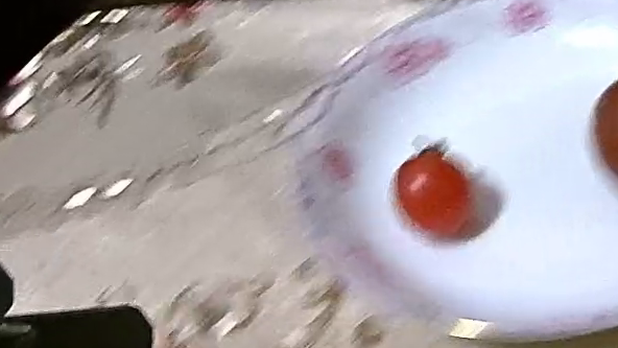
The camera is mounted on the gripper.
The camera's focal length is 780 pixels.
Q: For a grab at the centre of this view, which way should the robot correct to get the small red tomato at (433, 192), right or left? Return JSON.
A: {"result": "right"}
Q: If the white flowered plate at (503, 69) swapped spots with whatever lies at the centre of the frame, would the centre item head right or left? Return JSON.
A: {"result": "right"}
